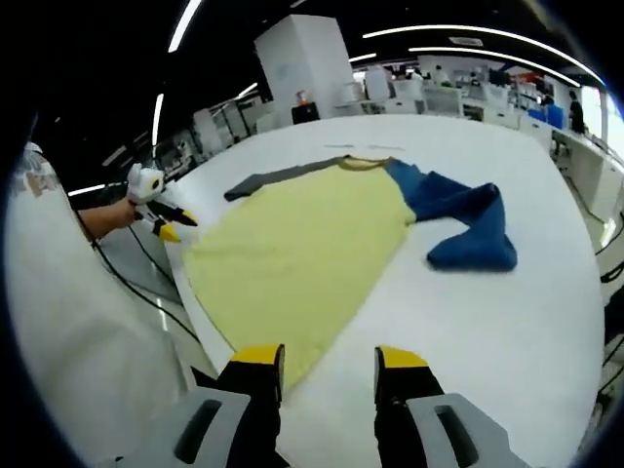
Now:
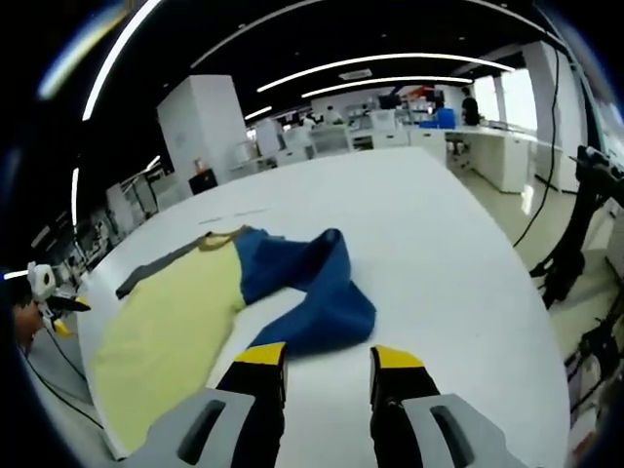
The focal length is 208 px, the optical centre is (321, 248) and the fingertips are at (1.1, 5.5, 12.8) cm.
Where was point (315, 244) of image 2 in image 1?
[479, 190]
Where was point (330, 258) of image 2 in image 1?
[492, 205]
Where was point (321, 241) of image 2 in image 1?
[484, 190]
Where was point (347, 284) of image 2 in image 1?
[503, 228]
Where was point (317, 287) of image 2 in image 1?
[481, 223]
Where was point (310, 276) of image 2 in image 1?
[474, 214]
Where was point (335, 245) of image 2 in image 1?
[497, 196]
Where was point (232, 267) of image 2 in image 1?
[391, 188]
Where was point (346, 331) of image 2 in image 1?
[501, 261]
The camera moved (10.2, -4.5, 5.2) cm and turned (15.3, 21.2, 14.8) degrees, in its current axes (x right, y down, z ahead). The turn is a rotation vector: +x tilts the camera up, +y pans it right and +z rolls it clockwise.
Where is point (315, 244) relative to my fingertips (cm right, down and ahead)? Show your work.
Same point in image 1: (479, 190)
Lens distortion: too large to triangulate
Depth ~ 22.1 cm
Right of the camera = (x - centre x) * depth / focal length = (315 - 321) * 22.1 / 208 = -0.6 cm
Down from the camera = (y - centre y) * depth / focal length = (244 - 248) * 22.1 / 208 = -0.4 cm
Offset = (right, down, depth) - fingertips = (-0.6, -0.4, 22.1) - (1.1, 5.5, 12.8) = (-1.7, -5.9, 9.3) cm
Is that point where the fingertips would close? no
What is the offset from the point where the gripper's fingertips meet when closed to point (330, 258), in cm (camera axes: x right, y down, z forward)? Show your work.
Same point in image 1: (492, 205)
Lens distortion: too large to triangulate
Depth ~ 20.1 cm
Right of the camera = (x - centre x) * depth / focal length = (330 - 321) * 20.1 / 208 = 0.9 cm
Down from the camera = (y - centre y) * depth / focal length = (258 - 248) * 20.1 / 208 = 1.0 cm
Offset = (right, down, depth) - fingertips = (0.9, 1.0, 20.1) - (1.1, 5.5, 12.8) = (-0.2, -4.5, 7.3) cm
Is that point where the fingertips would close? no
